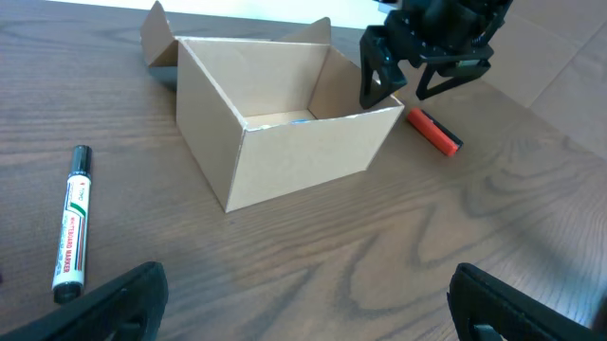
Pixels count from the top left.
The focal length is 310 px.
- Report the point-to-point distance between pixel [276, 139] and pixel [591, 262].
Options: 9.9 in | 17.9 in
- 17.9 in
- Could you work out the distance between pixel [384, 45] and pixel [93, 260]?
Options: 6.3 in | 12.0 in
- 12.0 in
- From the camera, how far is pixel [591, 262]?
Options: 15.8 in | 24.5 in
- 15.8 in
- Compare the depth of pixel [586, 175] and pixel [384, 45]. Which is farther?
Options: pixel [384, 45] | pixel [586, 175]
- pixel [586, 175]
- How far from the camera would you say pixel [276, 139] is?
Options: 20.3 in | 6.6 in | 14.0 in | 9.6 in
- 9.6 in
